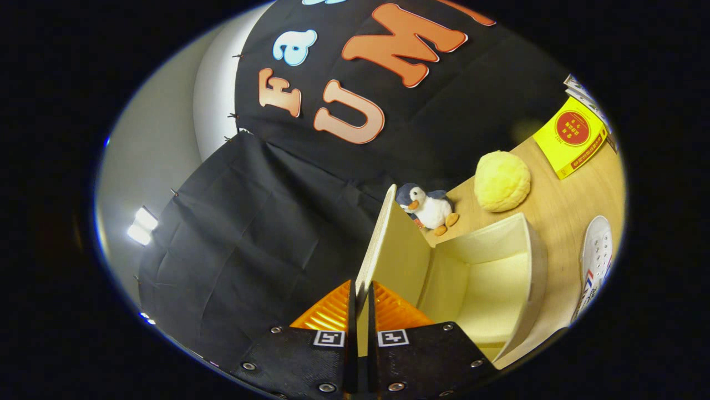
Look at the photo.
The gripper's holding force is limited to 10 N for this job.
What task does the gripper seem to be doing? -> Opening or closing a box lid
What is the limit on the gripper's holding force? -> 10 N
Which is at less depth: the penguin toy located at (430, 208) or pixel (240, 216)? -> the penguin toy located at (430, 208)
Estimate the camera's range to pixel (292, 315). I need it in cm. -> 67 cm
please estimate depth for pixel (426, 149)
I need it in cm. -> 63 cm
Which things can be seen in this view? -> A penguin plush, a fluffy yellow round object, a cream box with a lid, a yellow book or packet with a red circle, a white object with holes, large letters on dark cloth, and the gripper.
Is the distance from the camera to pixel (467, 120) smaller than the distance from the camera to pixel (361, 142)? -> yes
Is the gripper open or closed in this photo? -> Nearly closed, gripping something thin
